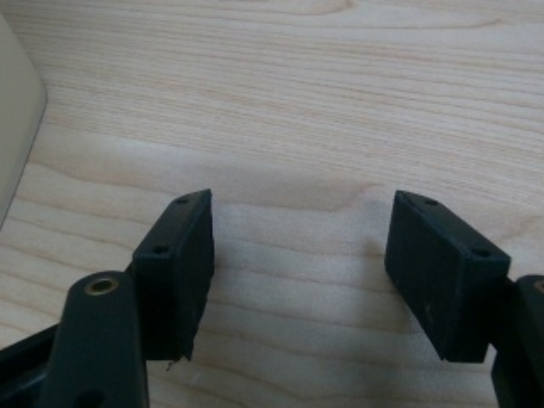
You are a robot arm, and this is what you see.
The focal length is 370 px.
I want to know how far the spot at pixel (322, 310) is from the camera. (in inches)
4.1

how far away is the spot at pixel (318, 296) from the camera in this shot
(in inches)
4.1

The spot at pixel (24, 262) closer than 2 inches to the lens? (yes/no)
No

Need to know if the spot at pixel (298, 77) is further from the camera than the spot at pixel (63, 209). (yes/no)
Yes

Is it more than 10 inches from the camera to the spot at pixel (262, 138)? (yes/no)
No

